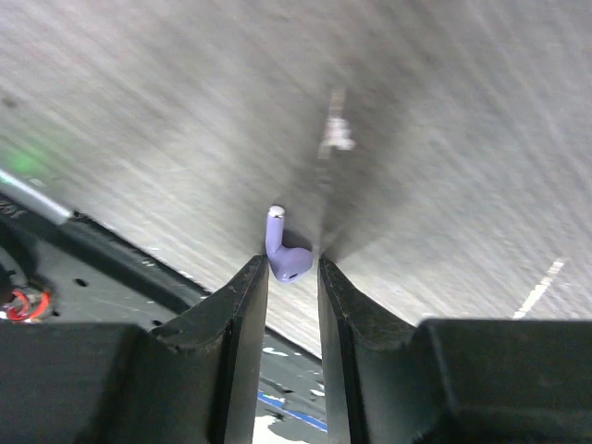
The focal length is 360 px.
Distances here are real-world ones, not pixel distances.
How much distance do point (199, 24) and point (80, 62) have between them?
0.129 ft

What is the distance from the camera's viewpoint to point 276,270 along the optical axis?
0.496 feet

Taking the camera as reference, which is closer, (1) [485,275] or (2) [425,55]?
(2) [425,55]

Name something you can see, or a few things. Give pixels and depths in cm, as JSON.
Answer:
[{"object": "worktop", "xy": [444, 112], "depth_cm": 10.2}, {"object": "lilac earbud", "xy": [284, 250], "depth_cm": 14.6}]

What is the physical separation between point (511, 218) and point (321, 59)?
0.084 m

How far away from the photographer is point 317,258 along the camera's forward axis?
0.487 feet

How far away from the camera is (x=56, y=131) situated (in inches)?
4.81

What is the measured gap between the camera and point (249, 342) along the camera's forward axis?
0.092 metres

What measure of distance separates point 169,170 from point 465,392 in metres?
0.118

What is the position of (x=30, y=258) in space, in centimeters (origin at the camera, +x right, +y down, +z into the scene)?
(-11.6, 1.5, 15.7)

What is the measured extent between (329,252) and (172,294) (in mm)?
84

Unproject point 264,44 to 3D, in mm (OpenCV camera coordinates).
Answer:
(-9, -47, 96)

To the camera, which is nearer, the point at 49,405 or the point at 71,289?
the point at 49,405

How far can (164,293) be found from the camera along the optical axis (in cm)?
17.5

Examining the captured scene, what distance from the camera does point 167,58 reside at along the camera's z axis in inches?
3.98

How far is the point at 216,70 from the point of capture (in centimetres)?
10.2

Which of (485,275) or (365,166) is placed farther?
(485,275)

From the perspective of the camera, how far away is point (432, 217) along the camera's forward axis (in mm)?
127
